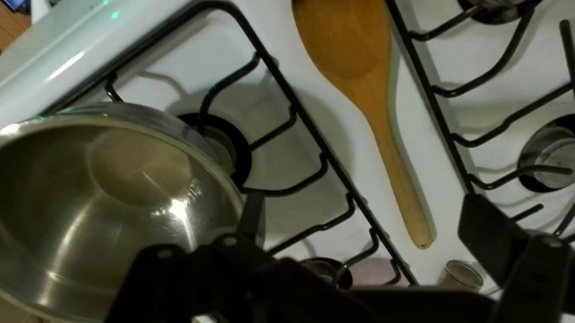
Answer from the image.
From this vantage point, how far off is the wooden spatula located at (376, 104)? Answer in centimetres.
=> 32.1 centimetres
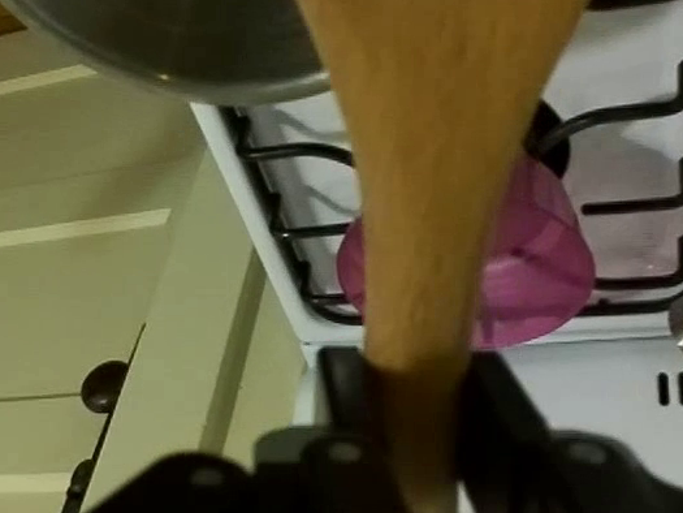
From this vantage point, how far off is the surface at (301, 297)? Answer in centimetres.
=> 59.0 centimetres
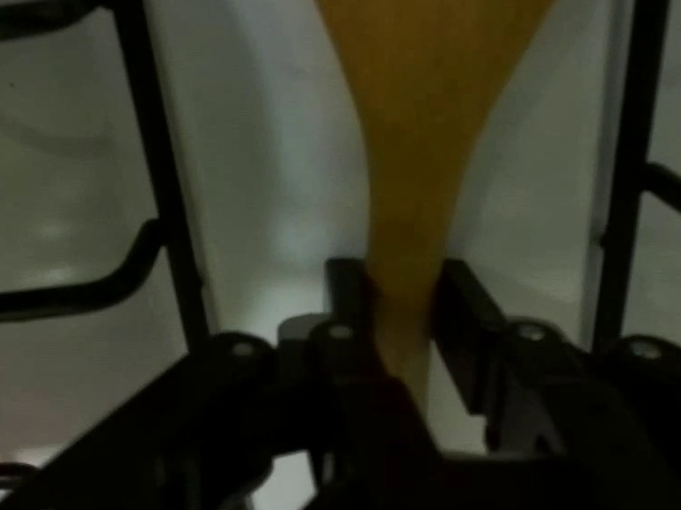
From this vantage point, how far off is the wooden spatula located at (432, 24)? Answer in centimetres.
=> 13.0 centimetres
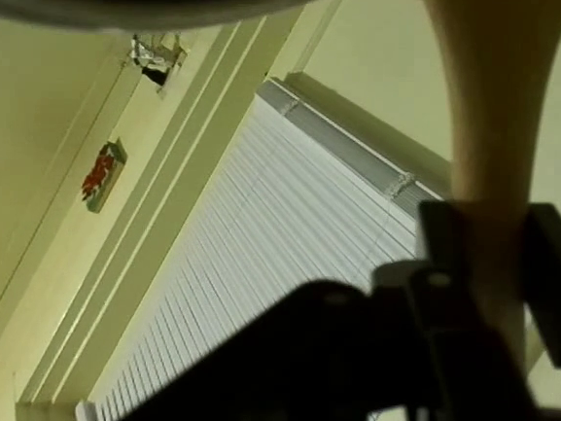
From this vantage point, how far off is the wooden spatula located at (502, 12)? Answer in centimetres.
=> 12.8 centimetres
